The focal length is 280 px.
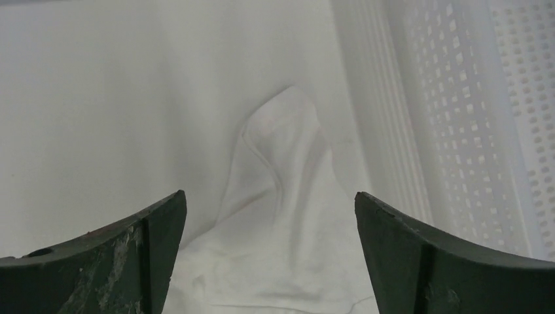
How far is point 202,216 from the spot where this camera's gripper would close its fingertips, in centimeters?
8.7

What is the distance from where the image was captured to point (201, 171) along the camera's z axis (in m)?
0.216

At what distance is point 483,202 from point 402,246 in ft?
0.431

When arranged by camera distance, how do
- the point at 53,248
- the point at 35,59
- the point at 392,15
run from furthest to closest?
the point at 392,15 → the point at 35,59 → the point at 53,248

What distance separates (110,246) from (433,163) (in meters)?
0.250

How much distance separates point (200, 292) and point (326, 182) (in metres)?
0.128

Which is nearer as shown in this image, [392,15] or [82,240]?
[82,240]

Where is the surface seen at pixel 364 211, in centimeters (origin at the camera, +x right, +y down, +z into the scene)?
(4.1, 2.5, 13.4)

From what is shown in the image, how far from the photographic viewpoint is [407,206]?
9.54 inches

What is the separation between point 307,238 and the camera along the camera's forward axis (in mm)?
226

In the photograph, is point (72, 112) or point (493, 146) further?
point (72, 112)

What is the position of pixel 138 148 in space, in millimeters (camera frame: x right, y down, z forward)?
(-104, -8, 210)

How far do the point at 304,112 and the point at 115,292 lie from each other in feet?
0.599

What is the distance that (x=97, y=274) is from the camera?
74 mm

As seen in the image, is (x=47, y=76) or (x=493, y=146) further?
(x=47, y=76)

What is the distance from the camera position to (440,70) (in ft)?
0.669

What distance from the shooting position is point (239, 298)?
214mm

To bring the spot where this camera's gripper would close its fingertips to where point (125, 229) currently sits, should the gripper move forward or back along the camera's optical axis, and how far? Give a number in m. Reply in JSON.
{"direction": "back", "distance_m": 0.056}

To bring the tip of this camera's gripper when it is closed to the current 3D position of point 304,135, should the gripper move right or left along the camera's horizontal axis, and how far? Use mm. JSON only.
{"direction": "right", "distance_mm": 26}

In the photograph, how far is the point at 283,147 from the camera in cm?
22.8

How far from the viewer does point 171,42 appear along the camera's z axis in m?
0.218

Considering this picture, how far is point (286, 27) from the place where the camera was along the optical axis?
0.234 meters

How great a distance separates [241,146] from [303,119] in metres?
0.055

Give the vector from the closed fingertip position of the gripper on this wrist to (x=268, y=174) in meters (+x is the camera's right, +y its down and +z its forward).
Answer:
(-0.003, -0.008, 0.075)

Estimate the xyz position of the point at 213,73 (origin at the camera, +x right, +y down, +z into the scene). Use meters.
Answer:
(-0.050, -0.067, 0.222)

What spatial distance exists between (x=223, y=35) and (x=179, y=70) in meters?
0.045

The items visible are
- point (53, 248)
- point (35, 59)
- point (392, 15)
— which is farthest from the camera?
point (392, 15)
